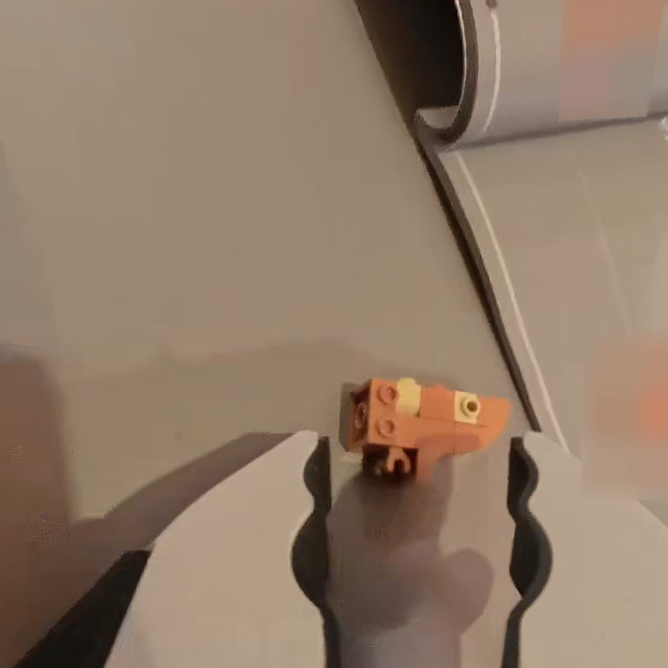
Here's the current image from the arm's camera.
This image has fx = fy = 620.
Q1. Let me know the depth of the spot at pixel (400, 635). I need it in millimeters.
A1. 145

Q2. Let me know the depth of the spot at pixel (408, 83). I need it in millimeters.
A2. 204

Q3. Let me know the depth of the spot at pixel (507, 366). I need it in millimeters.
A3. 183

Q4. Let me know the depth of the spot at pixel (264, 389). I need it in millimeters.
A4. 158

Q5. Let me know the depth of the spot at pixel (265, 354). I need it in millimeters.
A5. 161

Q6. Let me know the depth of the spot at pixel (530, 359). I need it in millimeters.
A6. 181

